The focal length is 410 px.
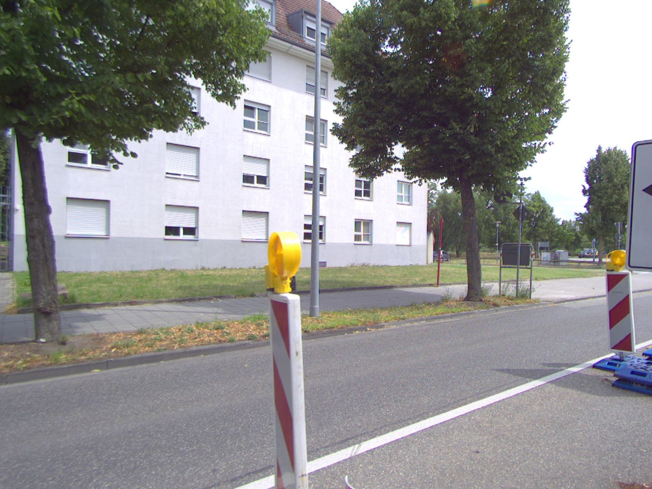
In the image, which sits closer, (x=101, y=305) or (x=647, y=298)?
(x=101, y=305)

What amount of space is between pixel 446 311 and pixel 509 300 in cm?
313

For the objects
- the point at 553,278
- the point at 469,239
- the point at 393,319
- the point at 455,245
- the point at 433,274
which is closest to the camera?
the point at 393,319

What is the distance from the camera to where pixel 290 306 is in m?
9.66

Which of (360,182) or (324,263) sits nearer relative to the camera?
(324,263)

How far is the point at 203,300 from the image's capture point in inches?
389

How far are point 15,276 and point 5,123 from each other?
10.0m

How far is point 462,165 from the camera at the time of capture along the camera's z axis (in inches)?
441

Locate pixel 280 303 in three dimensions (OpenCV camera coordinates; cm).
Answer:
(-110, 139, 1001)

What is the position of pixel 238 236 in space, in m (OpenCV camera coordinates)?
(-4.40, -0.38, 20.73)

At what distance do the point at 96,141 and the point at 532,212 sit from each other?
74719 millimetres

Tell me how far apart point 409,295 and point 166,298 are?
6697 mm

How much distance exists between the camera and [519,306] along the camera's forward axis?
433 inches

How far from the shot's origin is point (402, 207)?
28.0 meters

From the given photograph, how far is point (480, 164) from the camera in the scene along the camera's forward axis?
10.5 metres

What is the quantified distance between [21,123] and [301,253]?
17.9m

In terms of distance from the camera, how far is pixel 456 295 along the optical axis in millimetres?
11774

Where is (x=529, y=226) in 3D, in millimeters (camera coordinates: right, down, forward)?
(34832, -3042, 69736)

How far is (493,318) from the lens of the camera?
931 cm

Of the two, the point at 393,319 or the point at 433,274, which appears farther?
the point at 433,274

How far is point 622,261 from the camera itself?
5.35 m

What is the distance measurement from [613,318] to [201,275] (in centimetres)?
1263

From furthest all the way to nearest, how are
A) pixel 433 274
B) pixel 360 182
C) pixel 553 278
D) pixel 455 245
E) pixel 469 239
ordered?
pixel 455 245
pixel 360 182
pixel 553 278
pixel 433 274
pixel 469 239
